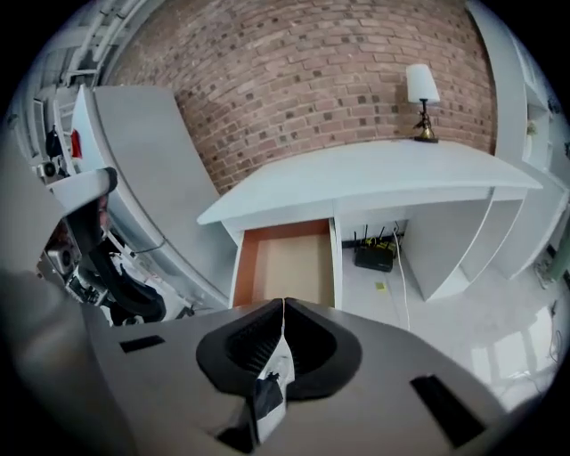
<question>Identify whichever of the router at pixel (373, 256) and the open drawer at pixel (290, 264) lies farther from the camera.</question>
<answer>The router.</answer>
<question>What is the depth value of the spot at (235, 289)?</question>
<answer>363 millimetres.</answer>
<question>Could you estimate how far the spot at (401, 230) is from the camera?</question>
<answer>796 millimetres.</answer>
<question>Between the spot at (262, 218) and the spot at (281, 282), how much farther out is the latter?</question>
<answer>81 millimetres.</answer>
